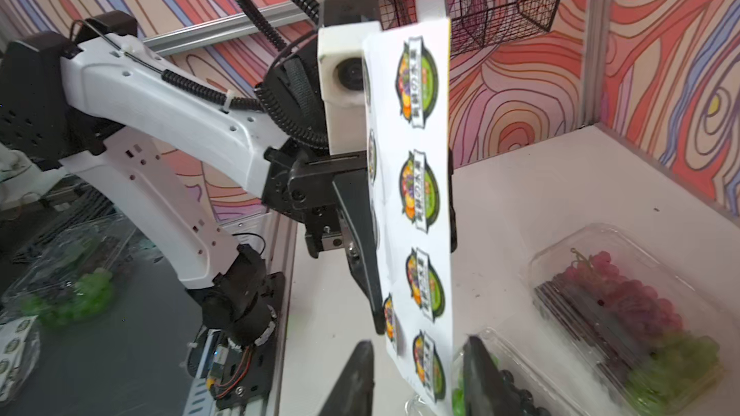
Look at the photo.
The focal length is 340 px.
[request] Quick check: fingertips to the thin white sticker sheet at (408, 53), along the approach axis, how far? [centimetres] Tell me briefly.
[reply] About 2.7 centimeters.
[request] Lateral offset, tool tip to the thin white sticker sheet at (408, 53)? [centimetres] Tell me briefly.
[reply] Just about 0.4 centimeters left.
